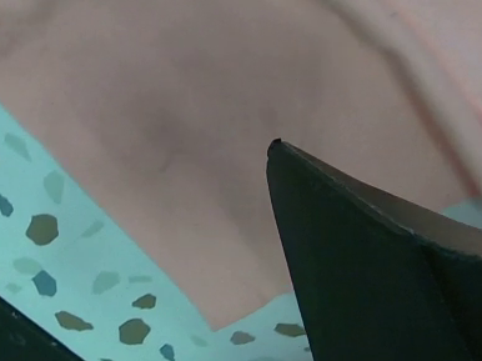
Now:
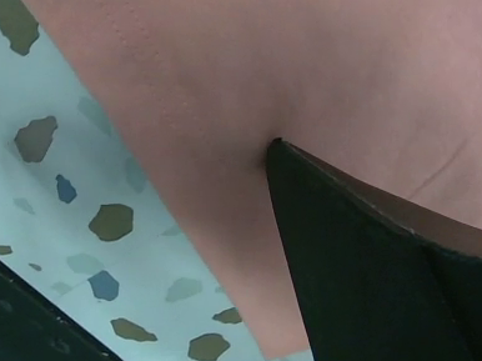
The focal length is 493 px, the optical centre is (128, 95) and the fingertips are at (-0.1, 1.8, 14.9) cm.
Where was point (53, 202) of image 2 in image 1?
out of view
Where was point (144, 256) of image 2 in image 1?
[70, 256]
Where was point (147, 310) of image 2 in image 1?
[81, 302]
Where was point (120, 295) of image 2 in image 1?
[58, 291]
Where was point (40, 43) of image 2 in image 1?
out of view
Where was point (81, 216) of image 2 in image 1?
[19, 226]
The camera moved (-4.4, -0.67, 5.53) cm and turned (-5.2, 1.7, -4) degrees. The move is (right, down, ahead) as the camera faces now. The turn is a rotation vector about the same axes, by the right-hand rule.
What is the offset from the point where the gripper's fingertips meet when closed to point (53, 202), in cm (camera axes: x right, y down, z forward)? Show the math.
Match in image 1: out of view, so can't triangulate
Estimated depth: about 17.3 cm
Right of the camera = (x - centre x) * depth / focal length = (53 - 128) * 17.3 / 493 = -2.6 cm
Down from the camera = (y - centre y) * depth / focal length = (202 - 95) * 17.3 / 493 = 3.8 cm
From the fingertips = (right, down, depth) - fingertips = (-2.6, 3.8, 17.3) - (-0.1, 1.8, 14.9) = (-2.5, 2.0, 2.4) cm
If I closed now, would that point be between the fingertips? no
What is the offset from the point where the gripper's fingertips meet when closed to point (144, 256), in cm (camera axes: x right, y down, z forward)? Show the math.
Match in image 1: (70, 256)
Lens distortion: small
With the camera's turn undone = (70, 256) rotated by (5.2, -1.7, 4) degrees = (47, 204)
Parallax in x = 47 - 144 = -97 px
Pixels from centre = 47 - 128 = -81 px
Depth = (focal length * move right - pixels from centre * move ahead) / parallax = (493 * (-4.4) - (-81) * 5.53) / (-97) = (-2169.2 - (-447.93)) / (-97) = -1721.27 / (-97) = 17.7 cm
Right of the camera = (x - centre x) * depth / focal length = (144 - 128) * 17.7 / 493 = 0.6 cm
Down from the camera = (y - centre y) * depth / focal length = (256 - 95) * 17.7 / 493 = 5.8 cm
From the fingertips = (right, down, depth) - fingertips = (0.6, 5.8, 17.7) - (-0.1, 1.8, 14.9) = (0.7, 4.0, 2.8) cm
If I closed now, would that point be between the fingertips? no
